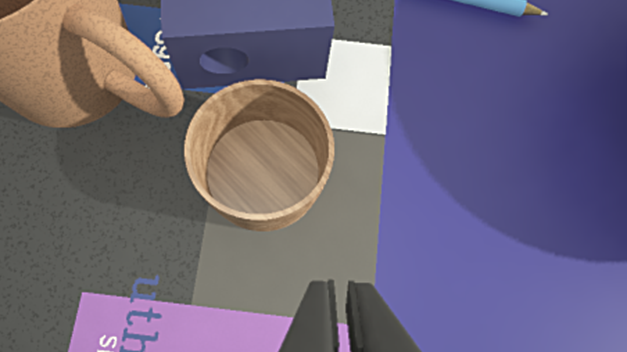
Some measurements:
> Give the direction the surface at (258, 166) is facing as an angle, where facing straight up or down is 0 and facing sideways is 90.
0 degrees
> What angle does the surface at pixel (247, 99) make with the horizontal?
87 degrees
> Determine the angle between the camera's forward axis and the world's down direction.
18 degrees
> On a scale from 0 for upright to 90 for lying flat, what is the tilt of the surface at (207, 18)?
90 degrees
